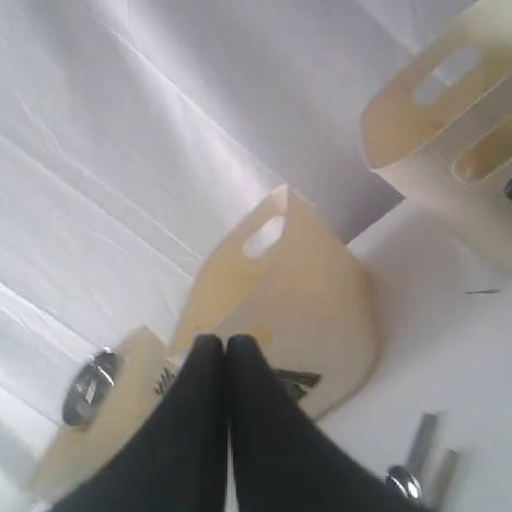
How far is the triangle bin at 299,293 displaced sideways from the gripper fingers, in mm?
92 mm to the right
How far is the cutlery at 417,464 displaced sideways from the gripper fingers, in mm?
159 mm to the right
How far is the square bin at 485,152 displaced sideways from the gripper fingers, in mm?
194 mm to the right
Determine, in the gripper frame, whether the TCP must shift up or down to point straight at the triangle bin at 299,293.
Down
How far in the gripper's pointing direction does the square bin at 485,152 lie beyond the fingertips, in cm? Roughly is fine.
Approximately 27 cm
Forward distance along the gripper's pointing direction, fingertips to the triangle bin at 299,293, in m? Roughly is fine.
Approximately 0.37 m
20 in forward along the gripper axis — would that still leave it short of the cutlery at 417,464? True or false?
False
